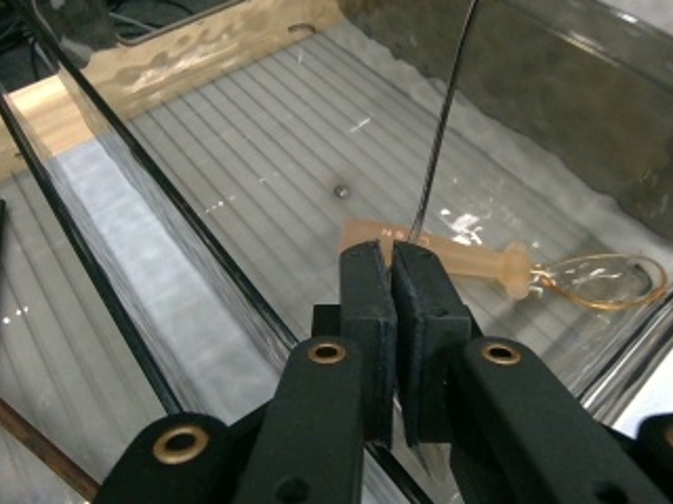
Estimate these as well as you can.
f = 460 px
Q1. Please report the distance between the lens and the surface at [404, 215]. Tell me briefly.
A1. The distance between the lens and the surface at [404, 215] is 21.6 cm.

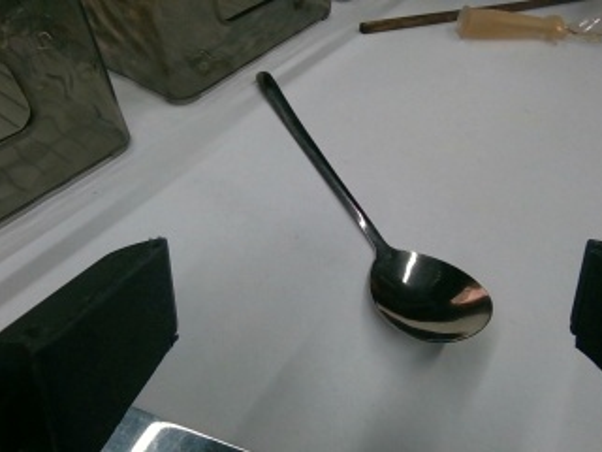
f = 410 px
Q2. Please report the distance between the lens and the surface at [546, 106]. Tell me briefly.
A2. The distance between the lens and the surface at [546, 106] is 23.7 cm.

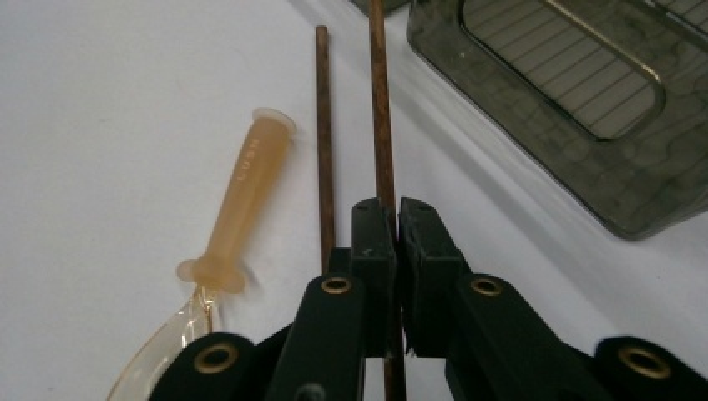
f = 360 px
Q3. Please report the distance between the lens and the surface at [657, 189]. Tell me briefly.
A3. The distance between the lens and the surface at [657, 189] is 12.3 cm.

